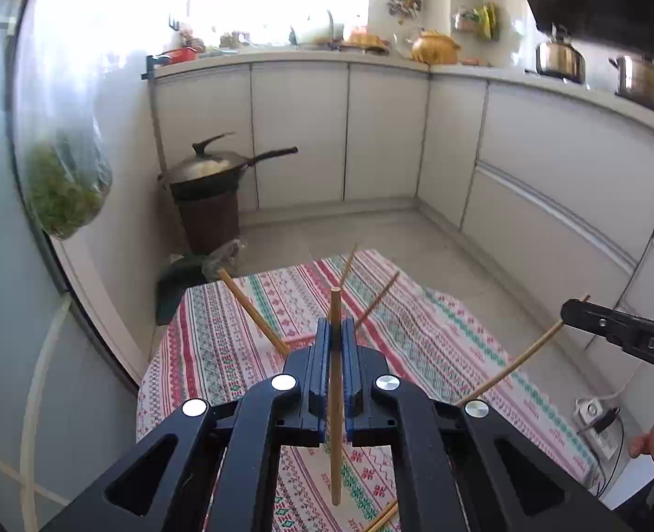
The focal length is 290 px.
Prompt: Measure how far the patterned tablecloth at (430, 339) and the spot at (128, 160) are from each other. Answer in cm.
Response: 92.7 centimetres

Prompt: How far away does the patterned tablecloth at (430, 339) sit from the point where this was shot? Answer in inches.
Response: 18.1 inches

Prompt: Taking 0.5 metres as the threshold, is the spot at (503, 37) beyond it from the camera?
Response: Yes

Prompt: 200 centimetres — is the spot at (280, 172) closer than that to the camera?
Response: Yes

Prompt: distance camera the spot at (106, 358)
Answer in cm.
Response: 33.3 centimetres

